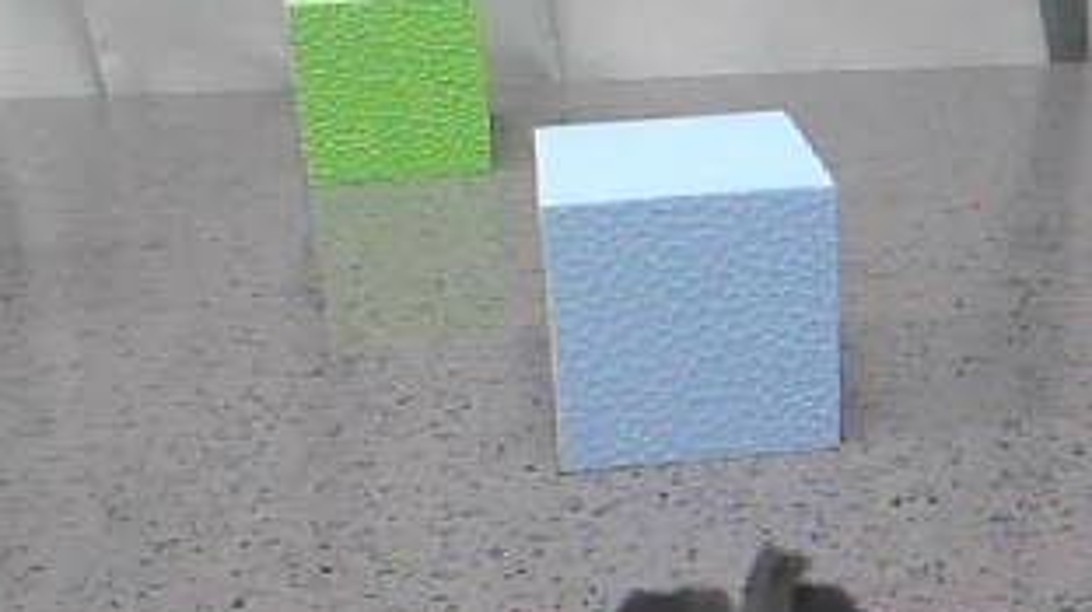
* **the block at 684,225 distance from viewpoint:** 34.7cm.
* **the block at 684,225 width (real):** 6.0cm.
